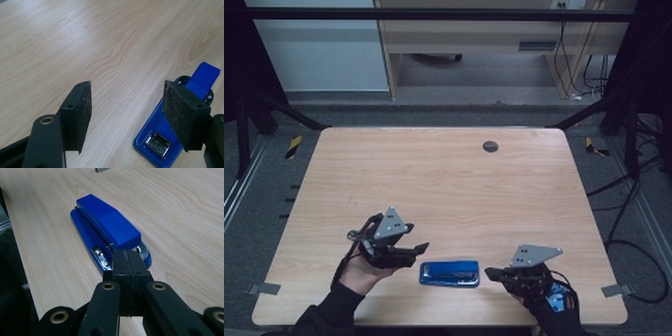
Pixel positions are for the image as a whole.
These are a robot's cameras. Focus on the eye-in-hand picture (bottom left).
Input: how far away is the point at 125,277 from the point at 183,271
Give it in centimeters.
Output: 11.7 cm
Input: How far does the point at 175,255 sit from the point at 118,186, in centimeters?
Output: 16.2 cm
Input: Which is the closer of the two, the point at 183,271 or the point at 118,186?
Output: the point at 183,271
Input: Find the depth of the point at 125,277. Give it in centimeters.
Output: 6.7 cm
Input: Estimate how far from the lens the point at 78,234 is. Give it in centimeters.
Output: 20.8 cm
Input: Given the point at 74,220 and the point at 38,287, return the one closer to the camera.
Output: the point at 38,287
